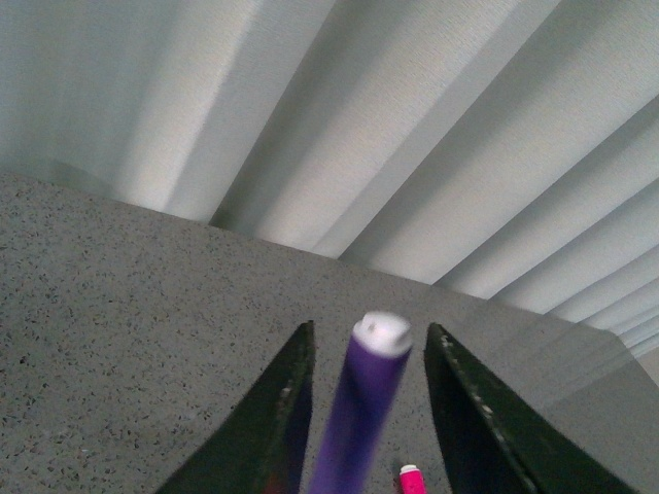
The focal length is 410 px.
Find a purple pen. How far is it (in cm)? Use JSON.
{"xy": [381, 340], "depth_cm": 9.3}
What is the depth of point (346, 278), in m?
0.461
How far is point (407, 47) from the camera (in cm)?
31.3
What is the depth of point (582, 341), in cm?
75.2
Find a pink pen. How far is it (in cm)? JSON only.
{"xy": [410, 473], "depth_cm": 29.8}
